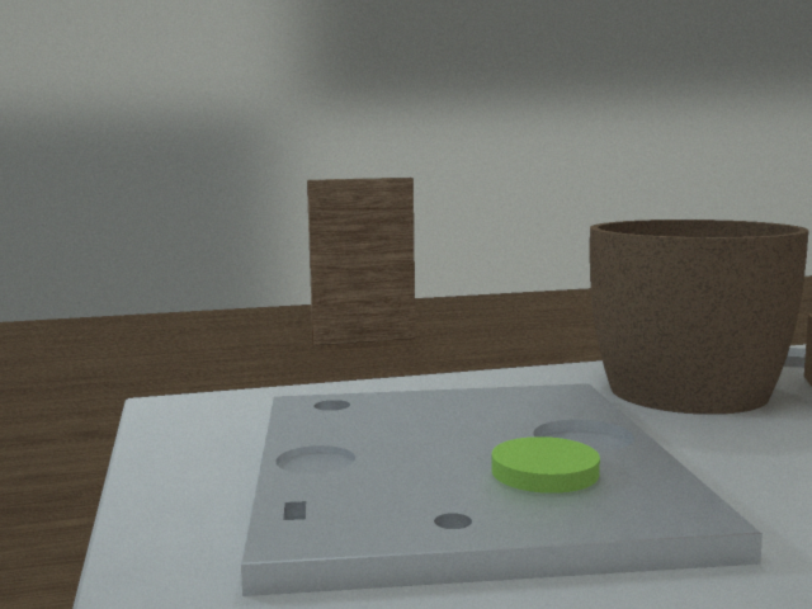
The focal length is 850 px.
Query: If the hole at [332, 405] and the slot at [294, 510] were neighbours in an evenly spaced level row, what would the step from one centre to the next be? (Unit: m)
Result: 0.14
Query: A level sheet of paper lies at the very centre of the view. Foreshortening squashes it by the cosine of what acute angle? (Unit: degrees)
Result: 80
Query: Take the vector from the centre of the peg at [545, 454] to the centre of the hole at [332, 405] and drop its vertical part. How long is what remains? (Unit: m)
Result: 0.15
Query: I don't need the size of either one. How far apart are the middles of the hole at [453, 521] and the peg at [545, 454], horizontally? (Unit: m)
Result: 0.07
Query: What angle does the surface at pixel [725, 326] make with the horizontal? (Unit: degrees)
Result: 82
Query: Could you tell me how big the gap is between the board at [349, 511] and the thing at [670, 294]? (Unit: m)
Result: 0.02
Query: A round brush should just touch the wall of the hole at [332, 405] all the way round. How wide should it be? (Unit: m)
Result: 0.02
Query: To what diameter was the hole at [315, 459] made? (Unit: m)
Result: 0.04
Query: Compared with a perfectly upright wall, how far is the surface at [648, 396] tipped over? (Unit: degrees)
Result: 18
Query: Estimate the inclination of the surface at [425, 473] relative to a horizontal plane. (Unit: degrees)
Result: 0
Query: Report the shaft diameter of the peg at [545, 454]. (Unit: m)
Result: 0.05
